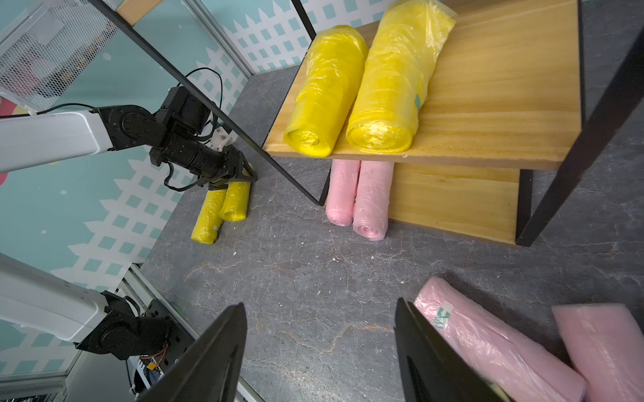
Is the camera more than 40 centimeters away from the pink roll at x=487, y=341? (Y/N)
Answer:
N
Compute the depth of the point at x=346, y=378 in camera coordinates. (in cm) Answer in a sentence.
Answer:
The camera is 29.7 centimeters from the point at x=346, y=378.
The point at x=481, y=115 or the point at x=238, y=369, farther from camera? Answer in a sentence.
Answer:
That would be the point at x=481, y=115.
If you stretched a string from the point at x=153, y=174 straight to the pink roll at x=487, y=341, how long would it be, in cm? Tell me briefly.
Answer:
About 83.2 centimeters.
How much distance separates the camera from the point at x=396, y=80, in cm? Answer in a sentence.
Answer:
Its depth is about 18.3 centimeters.
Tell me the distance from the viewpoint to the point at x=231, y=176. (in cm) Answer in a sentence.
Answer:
I'd say 48.4 centimeters.
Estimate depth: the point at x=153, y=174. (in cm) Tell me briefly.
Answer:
Roughly 68.5 centimeters.
